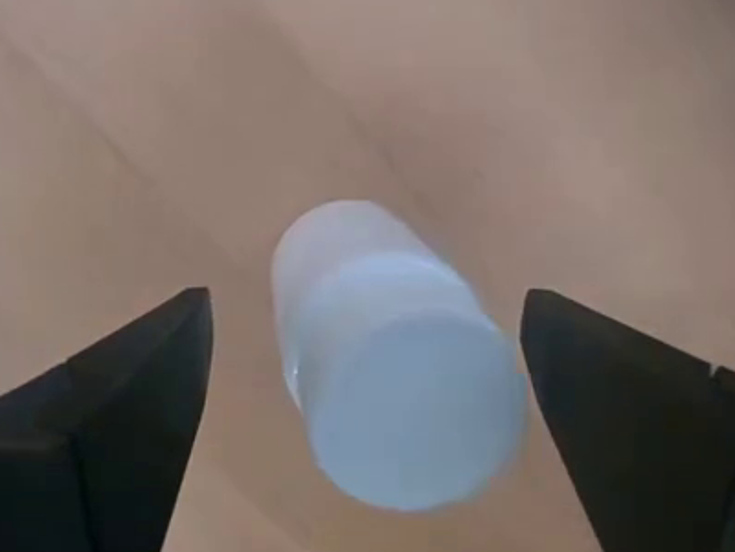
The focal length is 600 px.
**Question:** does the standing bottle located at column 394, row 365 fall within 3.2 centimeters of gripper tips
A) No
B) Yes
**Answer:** B) Yes

